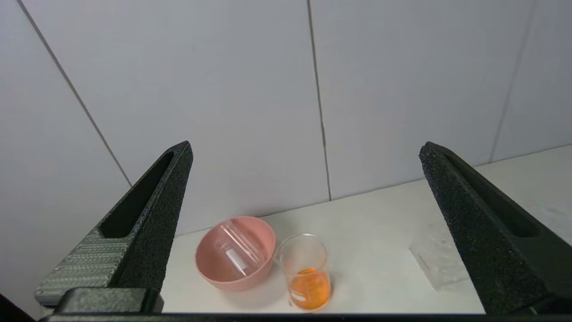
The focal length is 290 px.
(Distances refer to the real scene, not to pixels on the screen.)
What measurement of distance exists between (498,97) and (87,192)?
857 mm

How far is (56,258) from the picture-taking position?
651 mm

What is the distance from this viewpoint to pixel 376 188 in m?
0.68

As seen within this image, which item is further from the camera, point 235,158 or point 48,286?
point 235,158

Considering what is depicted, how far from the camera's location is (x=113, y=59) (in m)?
0.45

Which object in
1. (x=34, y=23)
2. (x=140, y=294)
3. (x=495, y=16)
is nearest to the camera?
(x=140, y=294)

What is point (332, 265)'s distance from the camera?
0.54 meters

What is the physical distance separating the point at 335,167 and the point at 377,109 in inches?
5.98

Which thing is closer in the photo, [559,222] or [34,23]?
[34,23]

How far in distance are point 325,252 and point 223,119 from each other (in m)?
0.29

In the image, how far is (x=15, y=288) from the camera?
0.68 metres

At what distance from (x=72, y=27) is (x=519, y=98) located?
0.83 m

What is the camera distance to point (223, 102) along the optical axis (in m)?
0.52

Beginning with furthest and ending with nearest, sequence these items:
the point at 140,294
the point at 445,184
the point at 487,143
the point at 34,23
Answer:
the point at 487,143
the point at 34,23
the point at 445,184
the point at 140,294

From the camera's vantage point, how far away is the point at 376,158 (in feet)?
2.08

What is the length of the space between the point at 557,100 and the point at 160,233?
828 millimetres

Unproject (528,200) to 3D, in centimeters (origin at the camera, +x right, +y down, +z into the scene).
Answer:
(49.4, 8.3, 57.5)

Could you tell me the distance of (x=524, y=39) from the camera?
1.729 ft

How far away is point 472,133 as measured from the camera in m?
0.63

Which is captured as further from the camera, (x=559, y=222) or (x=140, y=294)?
(x=559, y=222)

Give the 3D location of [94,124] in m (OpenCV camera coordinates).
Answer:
(-0.329, -0.061, 0.500)

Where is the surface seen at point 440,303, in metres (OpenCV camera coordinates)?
(0.249, 0.229, 0.452)

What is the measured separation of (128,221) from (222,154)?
0.50m
